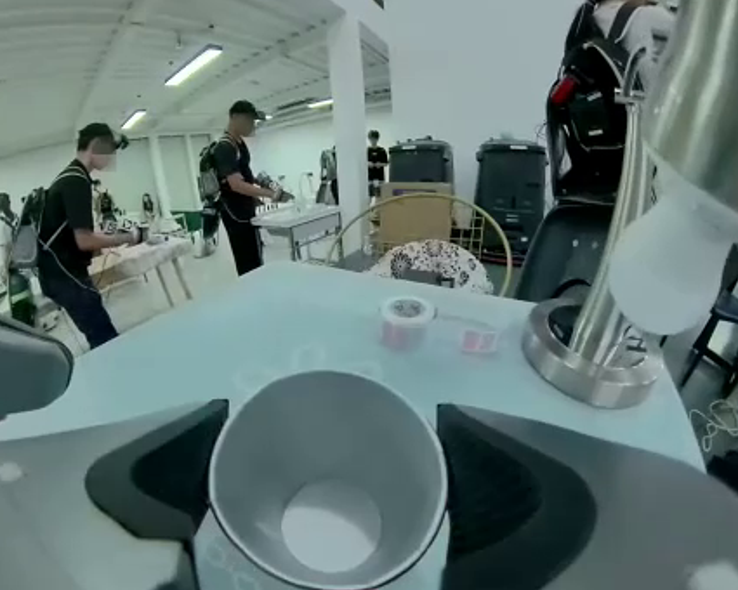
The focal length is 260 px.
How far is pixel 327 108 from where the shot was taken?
419.2 cm

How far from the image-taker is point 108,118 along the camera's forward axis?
2740 millimetres

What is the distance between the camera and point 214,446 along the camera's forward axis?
0.226 ft

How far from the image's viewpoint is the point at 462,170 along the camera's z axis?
2438mm

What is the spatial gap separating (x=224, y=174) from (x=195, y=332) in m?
1.712

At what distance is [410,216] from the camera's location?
7.120 feet

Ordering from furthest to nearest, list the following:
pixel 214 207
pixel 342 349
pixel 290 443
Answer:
pixel 214 207, pixel 342 349, pixel 290 443

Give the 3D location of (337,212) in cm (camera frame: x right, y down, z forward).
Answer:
(-26.1, -71.0, 217.5)

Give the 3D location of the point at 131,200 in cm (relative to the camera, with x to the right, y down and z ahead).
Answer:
(-473.9, -187.7, 382.1)

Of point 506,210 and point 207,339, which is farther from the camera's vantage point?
point 506,210

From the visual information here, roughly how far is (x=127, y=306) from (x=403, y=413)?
3.251 metres

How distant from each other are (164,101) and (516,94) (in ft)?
17.273

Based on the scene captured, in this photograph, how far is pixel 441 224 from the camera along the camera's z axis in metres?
2.099

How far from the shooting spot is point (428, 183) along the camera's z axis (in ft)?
6.630

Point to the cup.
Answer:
[327,511]

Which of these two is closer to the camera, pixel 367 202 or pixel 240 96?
pixel 367 202

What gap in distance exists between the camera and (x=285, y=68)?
296.6 cm

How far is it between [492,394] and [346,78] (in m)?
2.697
